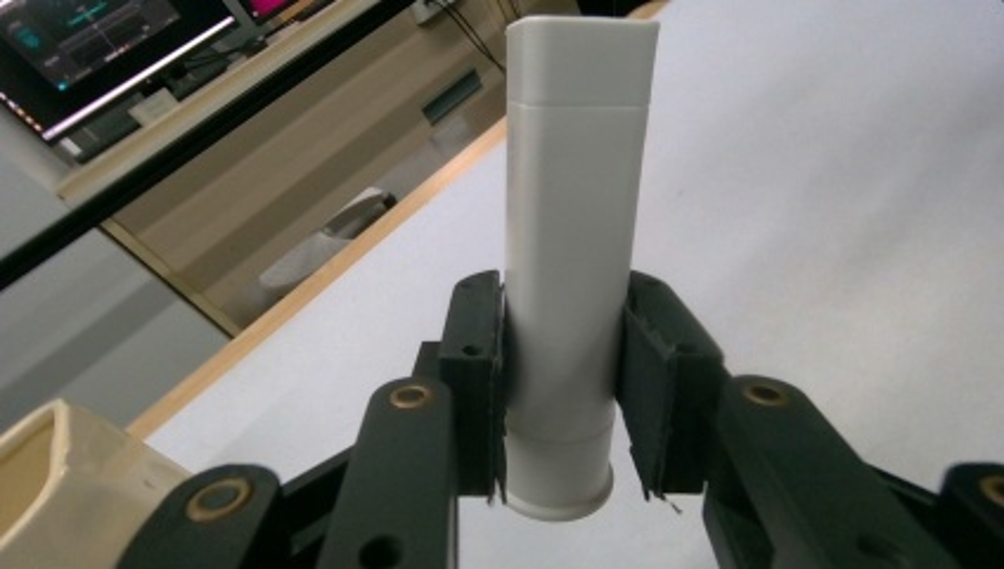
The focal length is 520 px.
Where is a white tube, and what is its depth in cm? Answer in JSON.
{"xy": [581, 58], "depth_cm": 7.5}
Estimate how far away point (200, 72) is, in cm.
146.0
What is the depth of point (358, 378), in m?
0.307
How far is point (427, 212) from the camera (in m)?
0.426
